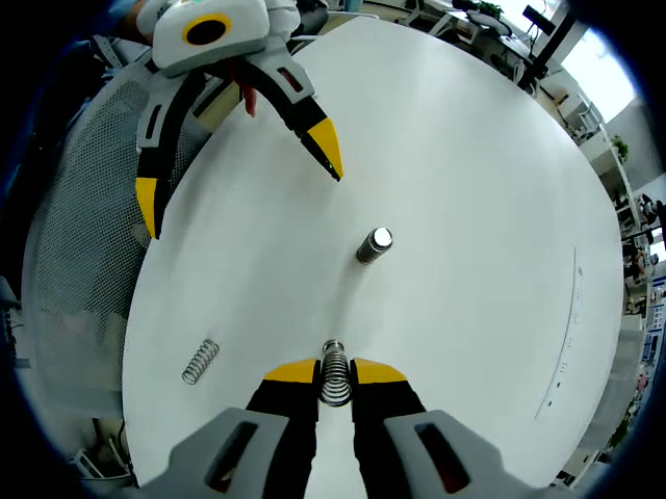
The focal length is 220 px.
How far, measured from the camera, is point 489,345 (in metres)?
0.176

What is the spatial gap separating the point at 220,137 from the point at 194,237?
12.1 centimetres

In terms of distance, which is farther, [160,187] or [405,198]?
[405,198]

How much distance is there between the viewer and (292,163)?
197mm

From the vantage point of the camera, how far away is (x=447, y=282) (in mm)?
185

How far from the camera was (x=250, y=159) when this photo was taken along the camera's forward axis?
196mm

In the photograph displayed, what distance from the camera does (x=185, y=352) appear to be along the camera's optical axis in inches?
6.26

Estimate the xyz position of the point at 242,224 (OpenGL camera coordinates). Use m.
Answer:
(-0.084, 0.031, -0.184)

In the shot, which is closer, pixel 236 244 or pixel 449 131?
pixel 236 244

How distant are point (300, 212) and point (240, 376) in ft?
0.513

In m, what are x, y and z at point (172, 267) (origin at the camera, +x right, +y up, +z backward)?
(-0.162, -0.010, -0.172)

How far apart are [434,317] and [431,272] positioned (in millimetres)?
41

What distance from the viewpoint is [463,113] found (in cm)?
23.1

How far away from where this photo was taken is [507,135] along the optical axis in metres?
0.233

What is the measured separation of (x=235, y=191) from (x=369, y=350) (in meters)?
0.190

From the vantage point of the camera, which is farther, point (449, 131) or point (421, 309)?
point (449, 131)

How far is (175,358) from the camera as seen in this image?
15.7 cm
